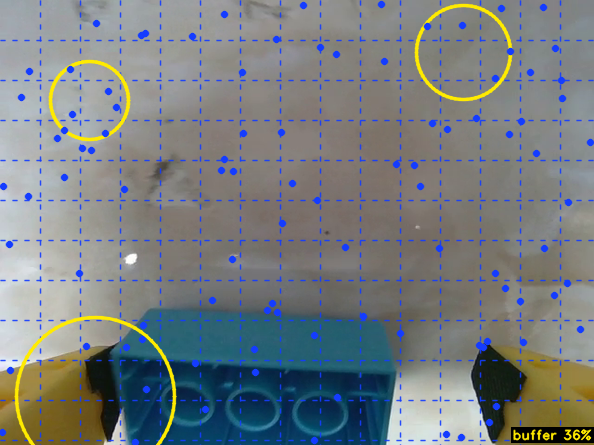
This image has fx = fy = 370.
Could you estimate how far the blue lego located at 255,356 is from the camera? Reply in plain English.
Close to 8.5 cm.
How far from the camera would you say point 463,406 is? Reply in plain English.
Depth: 10.9 cm.
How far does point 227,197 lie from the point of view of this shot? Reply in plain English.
Its depth is about 9.3 cm.
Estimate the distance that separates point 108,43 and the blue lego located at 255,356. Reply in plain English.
It's about 8.0 cm.
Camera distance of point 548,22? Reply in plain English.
I'd say 7.6 cm.
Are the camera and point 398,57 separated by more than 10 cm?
nope
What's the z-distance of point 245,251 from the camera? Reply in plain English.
Looks like 9.8 cm.
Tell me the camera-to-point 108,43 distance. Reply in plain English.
That's 8.3 cm.
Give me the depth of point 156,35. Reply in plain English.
Somewhere near 8.2 cm.
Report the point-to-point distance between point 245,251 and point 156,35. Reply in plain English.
It's about 5.5 cm.
